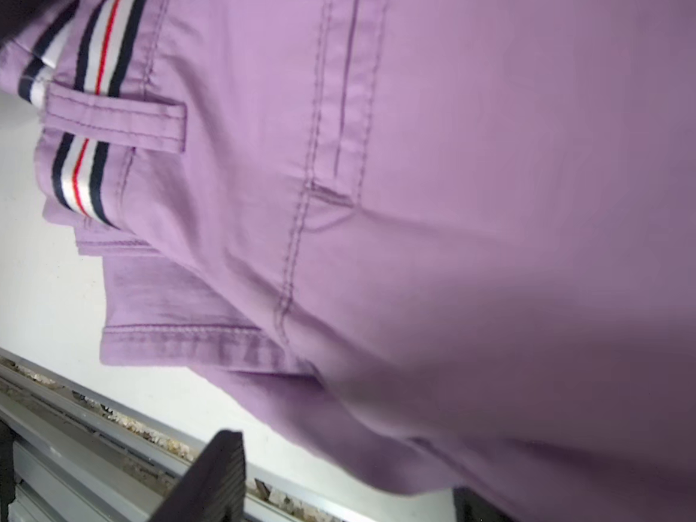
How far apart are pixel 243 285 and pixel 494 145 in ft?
0.214

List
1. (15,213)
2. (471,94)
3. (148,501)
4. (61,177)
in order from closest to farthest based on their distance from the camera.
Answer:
1. (471,94)
2. (61,177)
3. (148,501)
4. (15,213)

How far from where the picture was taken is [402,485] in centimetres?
9.8

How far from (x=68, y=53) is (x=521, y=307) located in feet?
0.469

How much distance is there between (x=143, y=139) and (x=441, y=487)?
111 mm

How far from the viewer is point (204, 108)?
10.5 centimetres

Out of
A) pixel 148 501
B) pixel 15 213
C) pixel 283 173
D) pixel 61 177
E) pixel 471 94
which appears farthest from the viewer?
pixel 15 213

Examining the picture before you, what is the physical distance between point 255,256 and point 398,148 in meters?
0.044

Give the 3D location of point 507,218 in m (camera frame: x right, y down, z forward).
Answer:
(0.030, -0.008, 0.075)

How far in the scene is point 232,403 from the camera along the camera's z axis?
16.4 centimetres

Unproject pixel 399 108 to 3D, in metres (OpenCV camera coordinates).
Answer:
(0.010, -0.029, 0.078)

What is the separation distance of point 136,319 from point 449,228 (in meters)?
0.101

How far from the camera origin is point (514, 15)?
0.068m

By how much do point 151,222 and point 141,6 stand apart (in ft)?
0.197

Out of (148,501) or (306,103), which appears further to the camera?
(148,501)

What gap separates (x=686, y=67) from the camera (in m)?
0.060

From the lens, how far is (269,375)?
4.26 inches

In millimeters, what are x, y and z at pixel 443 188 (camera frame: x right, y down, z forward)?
(19, -13, 78)

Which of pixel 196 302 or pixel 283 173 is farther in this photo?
pixel 196 302

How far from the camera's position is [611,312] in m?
0.073

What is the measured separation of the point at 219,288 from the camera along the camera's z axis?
105mm

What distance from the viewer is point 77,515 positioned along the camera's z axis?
0.250 meters

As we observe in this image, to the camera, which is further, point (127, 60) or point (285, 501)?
point (285, 501)
